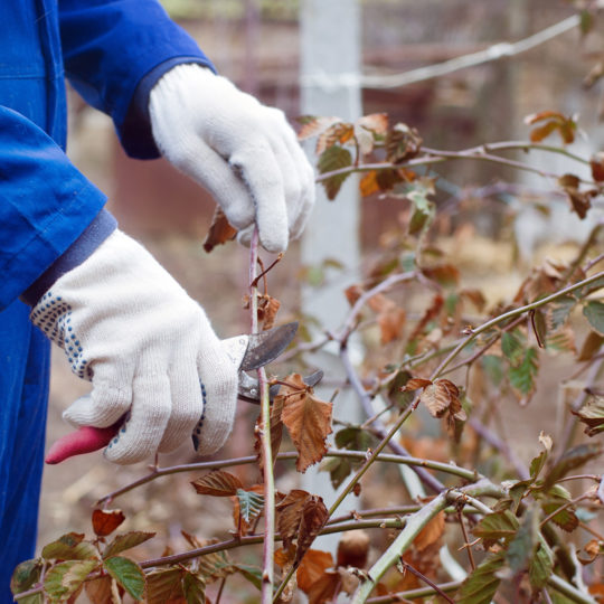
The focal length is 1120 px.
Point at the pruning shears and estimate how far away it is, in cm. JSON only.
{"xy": [248, 388], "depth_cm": 86.2}
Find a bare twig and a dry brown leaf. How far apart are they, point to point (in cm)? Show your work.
Bare twig: pixel (263, 439), depth: about 75.2 cm
Dry brown leaf: pixel (305, 421), depth: about 76.6 cm
Difference in the image plane: about 3.0 cm
Depth difference = 76.6 - 75.2 = 1.4 cm
Total distance = sqrt(difference in the image plane^2 + depth difference^2) = sqrt(3.0^2 + 1.4^2) = 3.3 cm
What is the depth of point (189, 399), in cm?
83.5
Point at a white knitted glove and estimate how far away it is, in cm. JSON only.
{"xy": [139, 354], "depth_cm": 82.2}
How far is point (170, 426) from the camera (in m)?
0.851
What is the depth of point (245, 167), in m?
0.978
